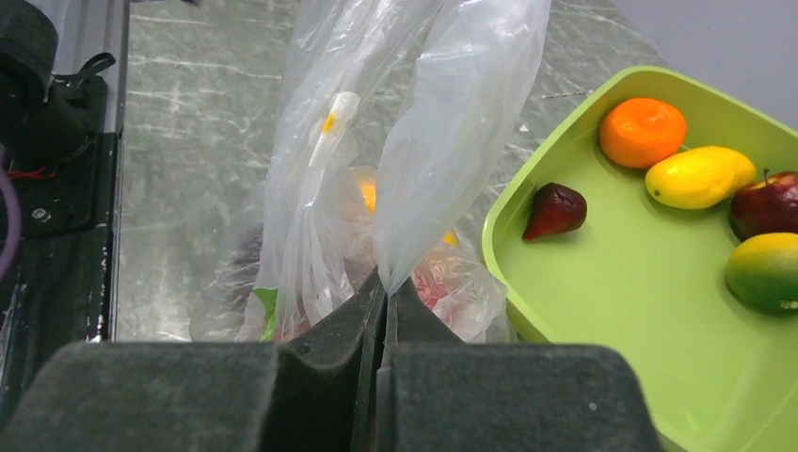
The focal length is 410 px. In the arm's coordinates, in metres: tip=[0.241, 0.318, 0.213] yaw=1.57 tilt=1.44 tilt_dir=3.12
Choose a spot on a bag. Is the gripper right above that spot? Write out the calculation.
Bag: at (447, 136)
Going straight down, the gripper lands at: (390, 275)
Offset right in the image ≈ 0.009 m
Offset up in the image ≈ 0.005 m
Image right, in the arm's axes = (cos(yaw), sin(yaw)) = (cos(1.57), sin(1.57)) = (0.001, 1.000)
Image up, in the arm's axes = (-sin(yaw), cos(yaw)) = (-1.000, 0.001)
Move = offset right · image right + offset up · image up = 0.009 · (0.001, 1.000) + 0.005 · (-1.000, 0.001) = (-0.005, 0.009) m
Target = tip + move = (0.241, 0.318) + (-0.005, 0.009) = (0.236, 0.327) m
Distance to move = √((-0.005)² + 0.009²) = 0.010 m
Lined up (within 0.02 m)? 0.010 < 0.02, so yes
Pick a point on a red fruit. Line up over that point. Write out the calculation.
Red fruit: at (558, 216)
Going straight down, the gripper lands at: (390, 275)
Offset right in the image ≈ 0.162 m
Offset up in the image ≈ 0.144 m
Image right, in the arm's axes = (cos(yaw), sin(yaw)) = (cos(1.57), sin(1.57)) = (0.001, 1.000)
Image up, in the arm's axes = (-sin(yaw), cos(yaw)) = (-1.000, 0.001)
Move = offset right · image right + offset up · image up = 0.162 · (0.001, 1.000) + 0.144 · (-1.000, 0.001) = (-0.144, 0.162) m
Target = tip + move = (0.241, 0.318) + (-0.144, 0.162) = (0.097, 0.480) m
Distance to move = √((-0.144)² + 0.162²) = 0.217 m
Lined up to begin with (within 0.02 m)? 0.217 ≥ 0.02, so no
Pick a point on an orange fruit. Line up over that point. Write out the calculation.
Orange fruit: at (644, 126)
Going straight down, the gripper lands at: (390, 275)
Offset right in the image ≈ 0.269 m
Offset up in the image ≈ 0.250 m
Image right, in the arm's axes = (cos(yaw), sin(yaw)) = (cos(1.57), sin(1.57)) = (0.001, 1.000)
Image up, in the arm's axes = (-sin(yaw), cos(yaw)) = (-1.000, 0.001)
Move = offset right · image right + offset up · image up = 0.269 · (0.001, 1.000) + 0.250 · (-1.000, 0.001) = (-0.250, 0.269) m
Target = tip + move = (0.241, 0.318) + (-0.250, 0.269) = (-0.009, 0.587) m
Distance to move = √((-0.250)² + 0.269²) = 0.367 m
Lined up to begin with (within 0.02 m)? 0.367 ≥ 0.02, so no
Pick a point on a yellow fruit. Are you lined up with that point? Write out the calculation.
Yellow fruit: at (699, 176)
Going straight down, the gripper lands at: (390, 275)
Offset right in the image ≈ 0.313 m
Offset up in the image ≈ 0.192 m
Image right, in the arm's axes = (cos(yaw), sin(yaw)) = (cos(1.57), sin(1.57)) = (0.001, 1.000)
Image up, in the arm's axes = (-sin(yaw), cos(yaw)) = (-1.000, 0.001)
Move = offset right · image right + offset up · image up = 0.313 · (0.001, 1.000) + 0.192 · (-1.000, 0.001) = (-0.192, 0.313) m
Target = tip + move = (0.241, 0.318) + (-0.192, 0.313) = (0.049, 0.631) m
Distance to move = √((-0.192)² + 0.313²) = 0.367 m
Lined up (within 0.02 m)? 0.367 ≥ 0.02, so no
